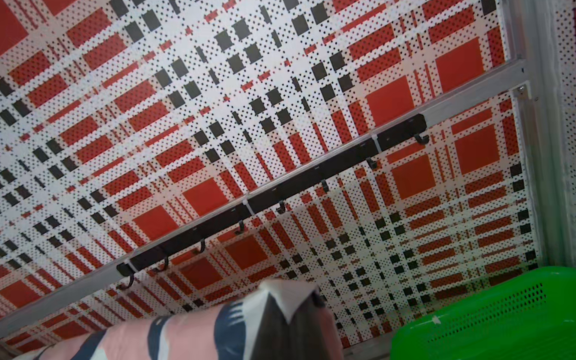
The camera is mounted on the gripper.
Q1. Estimate the distance between the camera and the spot at pixel (458,170). Measure in cm.
A1. 46.5 centimetres

Q2. Between the spot at pixel (528,203) and the spot at pixel (377,51), which is further from where the shot was taken?
A2. the spot at pixel (528,203)

Q3. What distance separates the spot at pixel (320,47) from the spot at pixel (345,84)? Measure in cm.
A3. 6.5 centimetres

